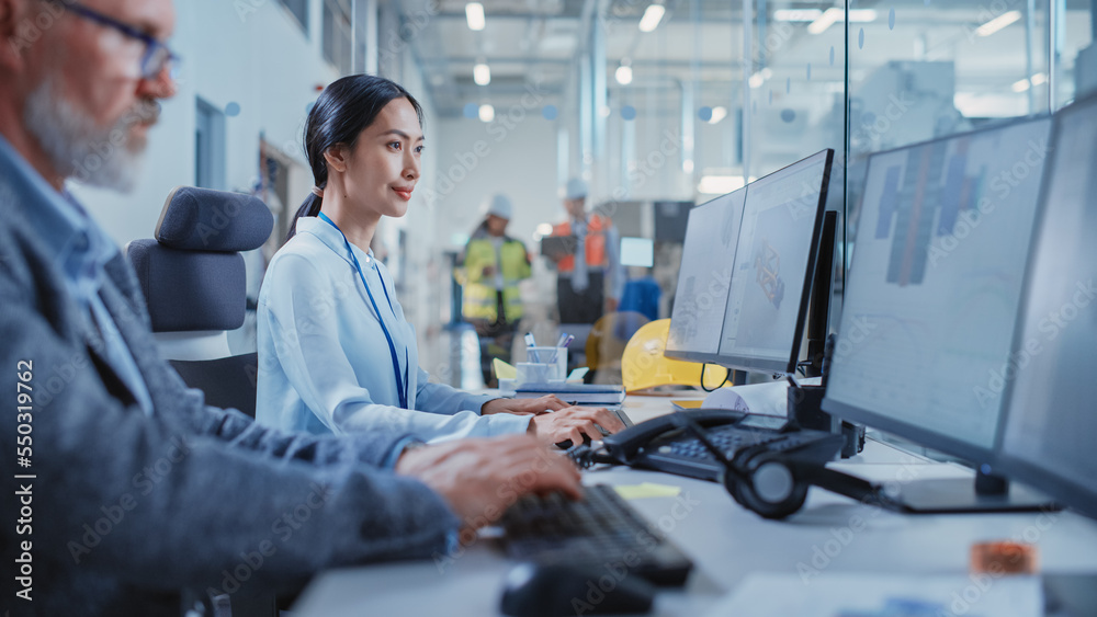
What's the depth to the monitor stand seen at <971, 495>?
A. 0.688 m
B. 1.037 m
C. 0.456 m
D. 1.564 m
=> B
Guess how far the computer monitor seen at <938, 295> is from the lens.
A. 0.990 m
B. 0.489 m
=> A
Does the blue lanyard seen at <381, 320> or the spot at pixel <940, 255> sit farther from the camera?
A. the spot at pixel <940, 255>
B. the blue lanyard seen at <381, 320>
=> B
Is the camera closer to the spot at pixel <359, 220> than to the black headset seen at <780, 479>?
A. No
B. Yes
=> A
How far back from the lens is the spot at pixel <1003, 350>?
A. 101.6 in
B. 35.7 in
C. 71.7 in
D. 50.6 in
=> B
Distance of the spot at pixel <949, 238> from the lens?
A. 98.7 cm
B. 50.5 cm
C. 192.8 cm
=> A
